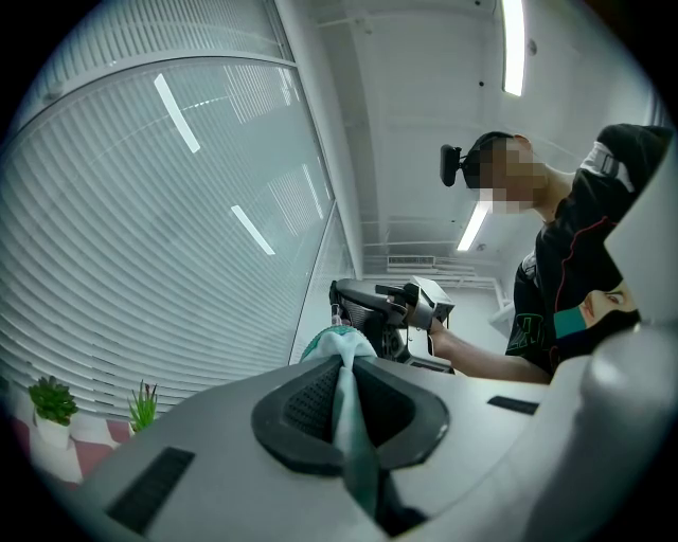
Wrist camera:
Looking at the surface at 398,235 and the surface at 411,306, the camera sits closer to the surface at 411,306.
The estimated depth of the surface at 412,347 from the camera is 165 millimetres.
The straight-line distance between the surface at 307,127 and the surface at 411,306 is 1212 millimetres.
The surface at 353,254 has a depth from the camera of 2058 millimetres.
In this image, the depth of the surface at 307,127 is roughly 819 millimetres.
